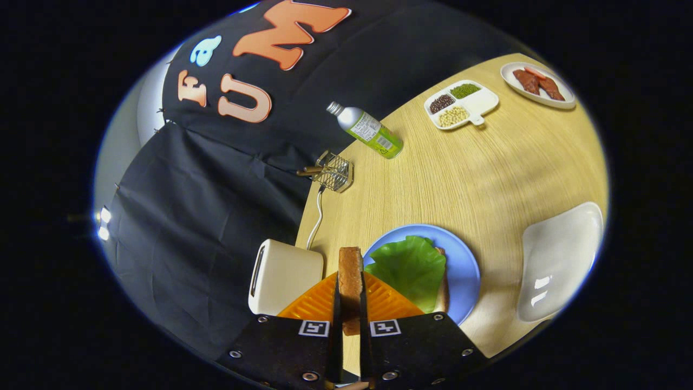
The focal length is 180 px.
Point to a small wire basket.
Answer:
(334,171)

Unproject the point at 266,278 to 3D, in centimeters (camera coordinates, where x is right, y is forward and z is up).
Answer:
(-17.2, 30.2, -18.1)

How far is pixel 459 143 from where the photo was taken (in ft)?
0.843

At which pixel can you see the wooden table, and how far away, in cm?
[487,173], 19.6 cm

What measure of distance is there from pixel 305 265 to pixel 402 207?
261 millimetres

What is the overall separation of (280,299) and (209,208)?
0.872 m

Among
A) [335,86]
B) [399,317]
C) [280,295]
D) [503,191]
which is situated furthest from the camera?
[335,86]

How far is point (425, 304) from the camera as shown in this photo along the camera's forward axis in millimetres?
159

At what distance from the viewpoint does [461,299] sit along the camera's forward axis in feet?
0.468

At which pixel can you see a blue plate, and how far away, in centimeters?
[464, 271], 15.7 centimeters

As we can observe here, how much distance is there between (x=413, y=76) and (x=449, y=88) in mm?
179

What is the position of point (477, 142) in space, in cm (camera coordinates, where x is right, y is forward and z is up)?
(21.0, 22.3, 11.2)

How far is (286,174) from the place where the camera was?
3.467 ft

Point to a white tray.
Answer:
(560,254)

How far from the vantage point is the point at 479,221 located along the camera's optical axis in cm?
18.3

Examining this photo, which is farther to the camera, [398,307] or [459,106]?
[459,106]

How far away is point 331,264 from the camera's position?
1.333 ft

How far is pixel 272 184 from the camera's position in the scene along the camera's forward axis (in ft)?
3.352

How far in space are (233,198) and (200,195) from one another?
23.5cm

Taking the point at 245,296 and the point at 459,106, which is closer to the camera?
the point at 459,106

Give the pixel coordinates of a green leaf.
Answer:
(411,265)

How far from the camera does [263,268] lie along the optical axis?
0.311 meters

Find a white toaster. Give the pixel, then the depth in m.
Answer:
(281,276), 0.326 m
